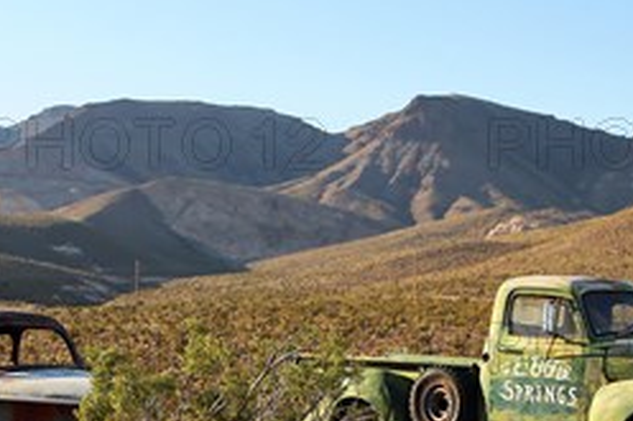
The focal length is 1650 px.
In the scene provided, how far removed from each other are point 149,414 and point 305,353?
5.05ft

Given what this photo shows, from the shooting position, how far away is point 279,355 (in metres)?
12.7

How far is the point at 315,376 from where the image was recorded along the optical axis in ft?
40.7

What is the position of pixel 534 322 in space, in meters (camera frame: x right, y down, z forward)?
(2.16, 1.11, 16.50)

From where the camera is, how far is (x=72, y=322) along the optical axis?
51.7 meters

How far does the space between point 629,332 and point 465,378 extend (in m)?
1.72

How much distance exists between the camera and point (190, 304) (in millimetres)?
58273

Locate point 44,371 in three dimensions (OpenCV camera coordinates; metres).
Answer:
(-2.53, 1.50, 15.23)

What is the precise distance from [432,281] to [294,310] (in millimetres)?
30459

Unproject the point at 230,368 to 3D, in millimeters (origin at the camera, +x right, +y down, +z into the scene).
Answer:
(-652, 1205, 12551)

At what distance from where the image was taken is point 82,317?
54.3 m

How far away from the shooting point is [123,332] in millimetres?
43623

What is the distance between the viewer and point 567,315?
643 inches

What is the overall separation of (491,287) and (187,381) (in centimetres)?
6136

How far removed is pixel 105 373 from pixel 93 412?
0.33 m

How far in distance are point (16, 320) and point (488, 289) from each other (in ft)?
189

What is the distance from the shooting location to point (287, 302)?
183 ft

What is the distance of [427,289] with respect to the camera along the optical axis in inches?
2876
